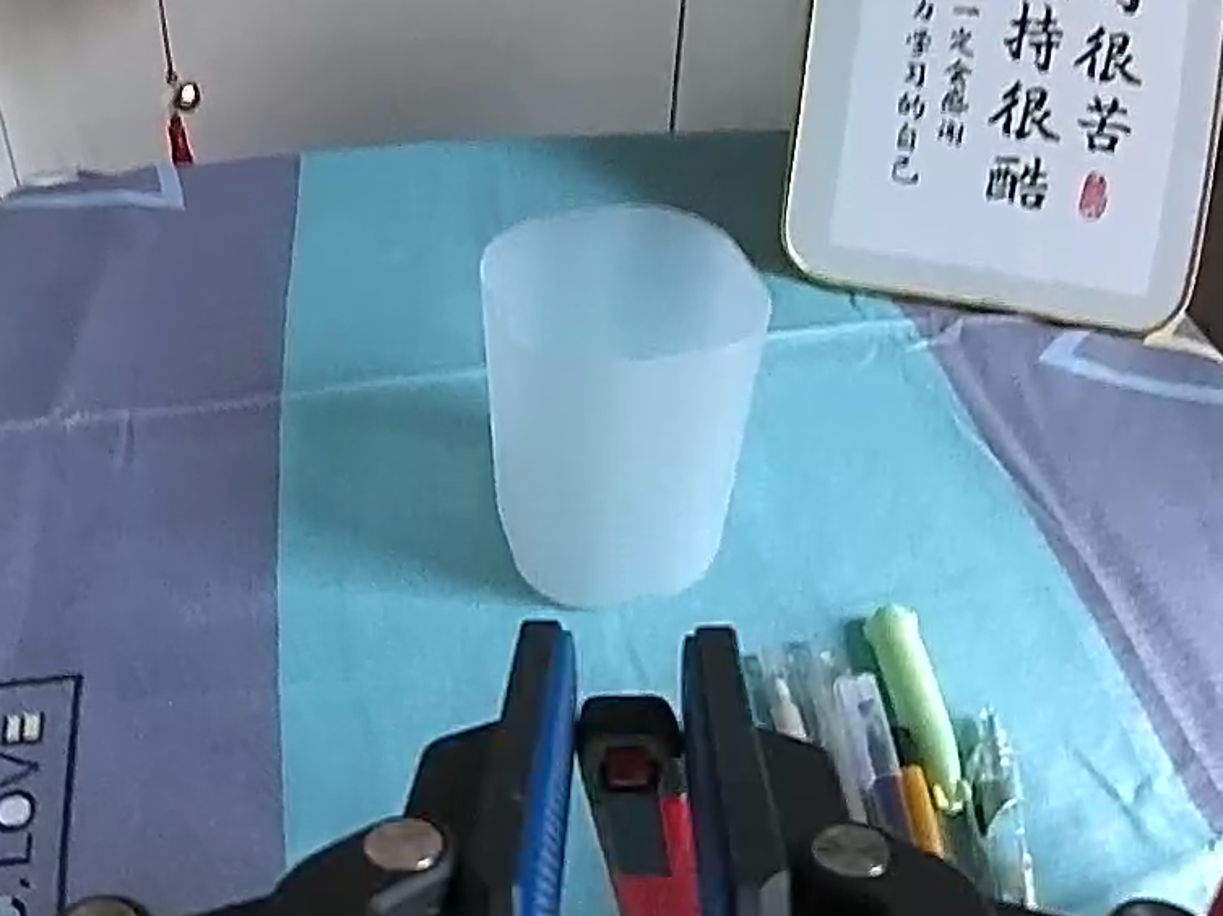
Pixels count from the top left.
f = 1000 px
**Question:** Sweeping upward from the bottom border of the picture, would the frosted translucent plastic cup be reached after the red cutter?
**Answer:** yes

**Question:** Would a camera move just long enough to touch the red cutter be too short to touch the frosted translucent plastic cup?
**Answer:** yes

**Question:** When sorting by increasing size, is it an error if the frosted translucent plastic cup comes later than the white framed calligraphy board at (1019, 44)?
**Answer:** yes

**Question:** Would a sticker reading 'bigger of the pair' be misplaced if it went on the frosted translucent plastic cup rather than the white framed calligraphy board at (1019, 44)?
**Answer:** yes

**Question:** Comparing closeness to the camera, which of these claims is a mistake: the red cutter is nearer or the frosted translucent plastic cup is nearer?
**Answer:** the frosted translucent plastic cup is nearer

